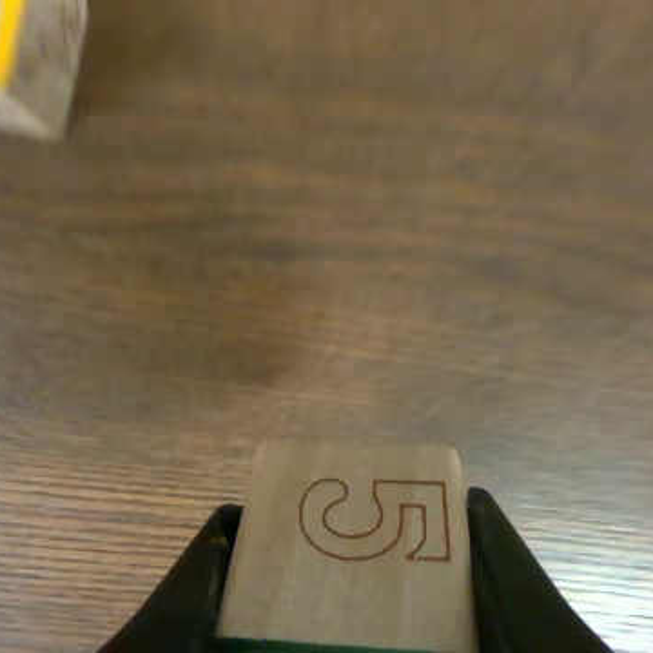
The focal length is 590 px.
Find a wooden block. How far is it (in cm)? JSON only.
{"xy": [349, 577], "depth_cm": 7.2}
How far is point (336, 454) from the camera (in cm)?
8.6
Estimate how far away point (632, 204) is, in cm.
15.3
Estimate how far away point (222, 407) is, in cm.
13.7
